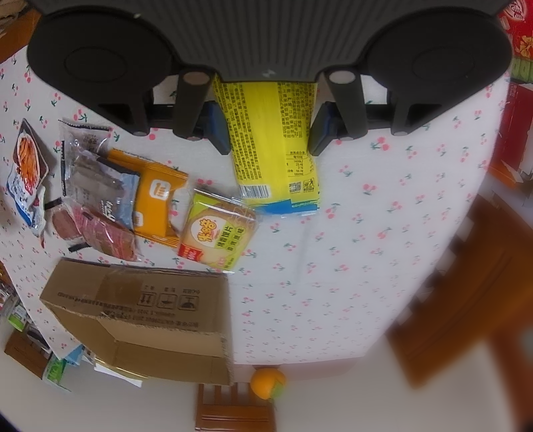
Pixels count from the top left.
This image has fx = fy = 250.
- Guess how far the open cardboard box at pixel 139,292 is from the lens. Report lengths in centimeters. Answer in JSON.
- {"answer_cm": 23.7}
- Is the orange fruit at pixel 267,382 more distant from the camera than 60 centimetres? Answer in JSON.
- {"answer": false}
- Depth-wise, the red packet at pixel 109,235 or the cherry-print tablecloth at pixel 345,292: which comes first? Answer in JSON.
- {"answer": "red packet"}
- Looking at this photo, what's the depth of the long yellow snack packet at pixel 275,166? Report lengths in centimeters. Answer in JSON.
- {"answer_cm": 16.0}
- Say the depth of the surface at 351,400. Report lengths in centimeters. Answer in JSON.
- {"answer_cm": 97.2}
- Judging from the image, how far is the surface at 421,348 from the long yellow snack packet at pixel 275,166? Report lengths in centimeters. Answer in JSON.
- {"answer_cm": 49.2}
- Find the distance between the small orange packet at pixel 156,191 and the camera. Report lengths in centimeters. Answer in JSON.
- {"answer_cm": 18.1}
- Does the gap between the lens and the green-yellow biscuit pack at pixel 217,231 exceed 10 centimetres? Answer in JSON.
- {"answer": true}
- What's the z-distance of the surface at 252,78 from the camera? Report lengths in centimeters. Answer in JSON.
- {"answer_cm": 6.0}
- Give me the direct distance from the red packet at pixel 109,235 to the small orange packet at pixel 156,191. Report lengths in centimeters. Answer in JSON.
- {"answer_cm": 6.0}
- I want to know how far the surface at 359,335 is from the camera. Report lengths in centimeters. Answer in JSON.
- {"answer_cm": 40.3}
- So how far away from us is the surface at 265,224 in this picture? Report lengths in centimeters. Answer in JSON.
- {"answer_cm": 23.8}
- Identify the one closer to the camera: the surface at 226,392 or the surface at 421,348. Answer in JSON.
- {"answer": "surface at 421,348"}
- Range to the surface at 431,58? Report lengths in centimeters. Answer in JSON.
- {"answer_cm": 4.4}
